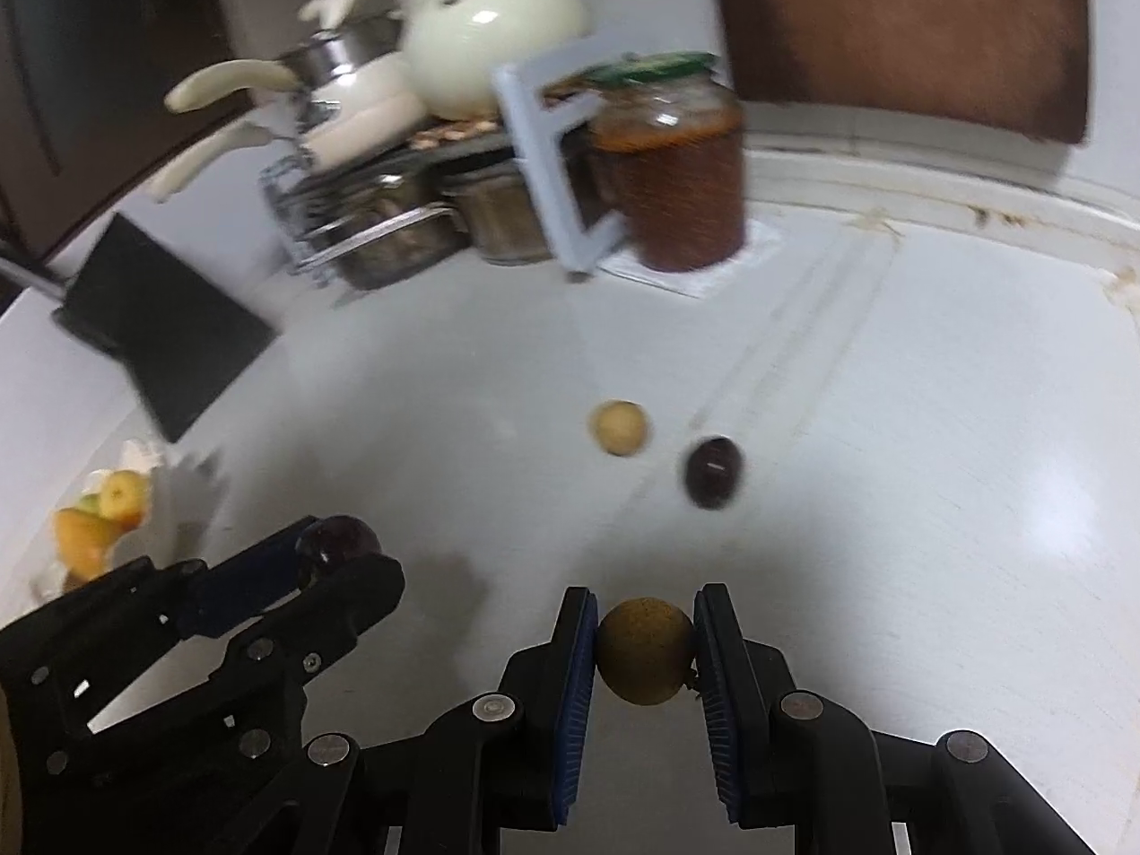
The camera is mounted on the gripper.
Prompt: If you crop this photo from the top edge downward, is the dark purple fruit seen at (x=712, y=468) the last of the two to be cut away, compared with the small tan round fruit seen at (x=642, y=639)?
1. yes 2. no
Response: 2.

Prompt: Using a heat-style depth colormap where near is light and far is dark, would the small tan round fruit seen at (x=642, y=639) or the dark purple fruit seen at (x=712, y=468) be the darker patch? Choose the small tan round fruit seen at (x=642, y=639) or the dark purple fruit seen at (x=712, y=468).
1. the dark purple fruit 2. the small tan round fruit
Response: 1.

